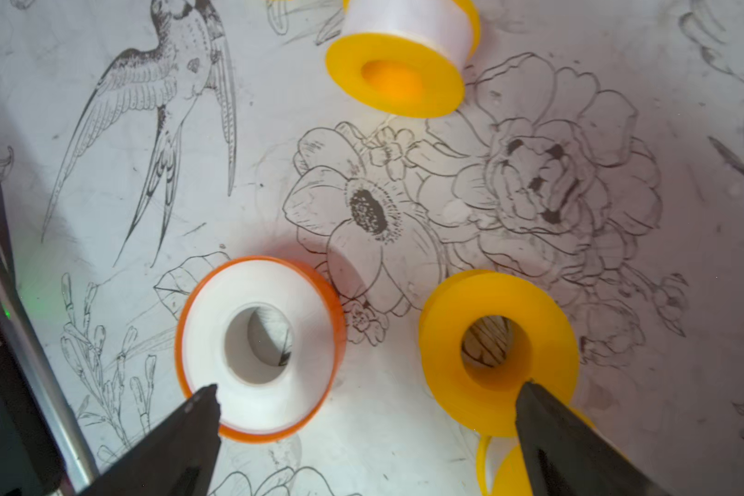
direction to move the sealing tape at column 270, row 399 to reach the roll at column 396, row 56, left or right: right
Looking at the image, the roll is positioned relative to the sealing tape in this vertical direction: up.
